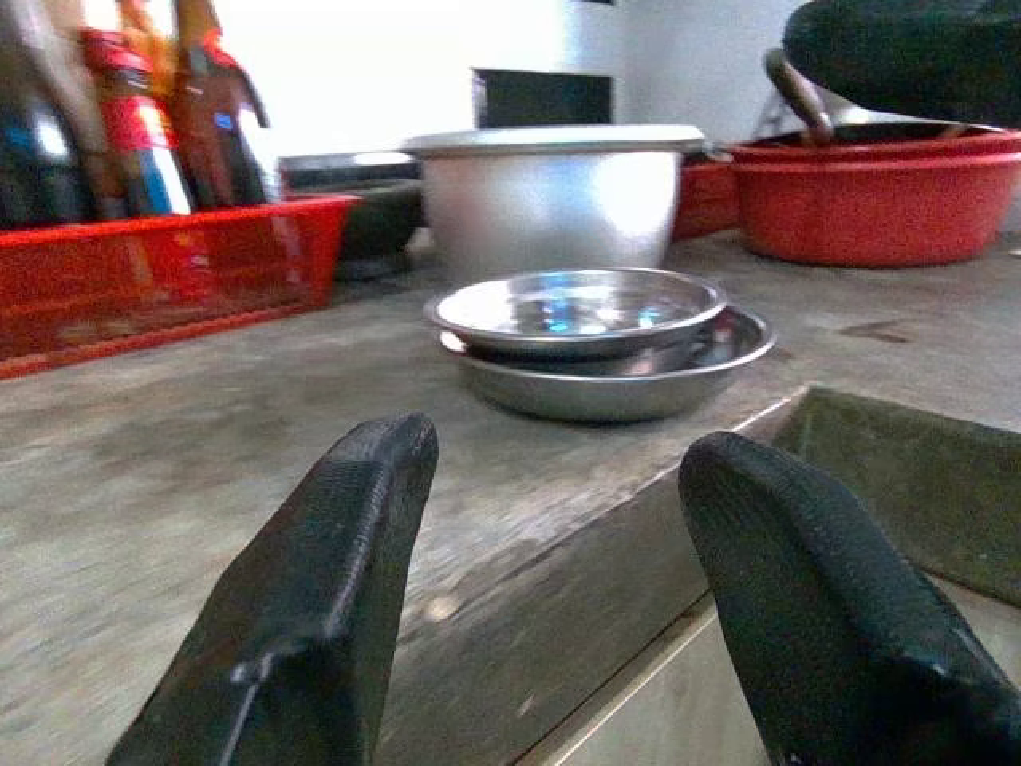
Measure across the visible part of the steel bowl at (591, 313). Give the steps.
Actual size ≈ 13.5 cm
Edges: (433, 321), (723, 307)
Size in the image = √((723 − 433)² + (321 − 307)²) = 290 px
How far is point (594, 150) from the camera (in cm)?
43.3
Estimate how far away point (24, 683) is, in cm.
15.5
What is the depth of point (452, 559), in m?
0.198
